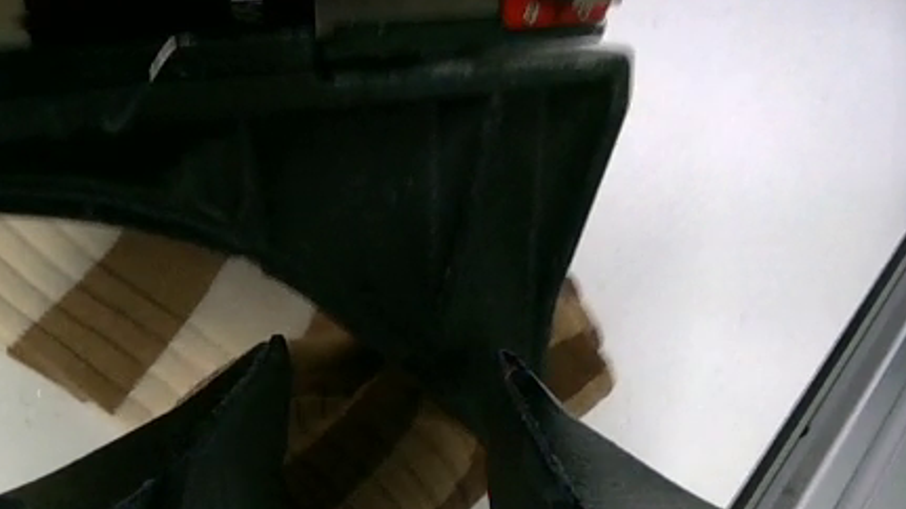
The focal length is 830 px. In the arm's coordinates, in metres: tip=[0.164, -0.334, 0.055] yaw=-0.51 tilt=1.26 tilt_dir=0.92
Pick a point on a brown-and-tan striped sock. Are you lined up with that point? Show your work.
Brown-and-tan striped sock: at (129, 316)
Where the gripper would land if it went straight down: (384, 365)
Offset right in the image ≈ -0.042 m
Offset up in the image ≈ 0.014 m
Image right, in the arm's axes = (cos(yaw), sin(yaw)) = (cos(-0.51), sin(-0.51)) = (0.873, -0.488)
Image up, in the arm's axes = (-sin(yaw), cos(yaw)) = (0.488, 0.873)
Move = offset right × image right + offset up × image up = -0.042 × (0.873, -0.488) + 0.014 × (0.488, 0.873) = (-0.030, 0.033) m
New position = tip + move = (0.164, -0.334) + (-0.030, 0.033) = (0.134, -0.301) m
Distance to move = √((-0.030)² + 0.033²) = 0.045 m
Lined up (within 0.02 m)? 0.045 ≥ 0.02, so no
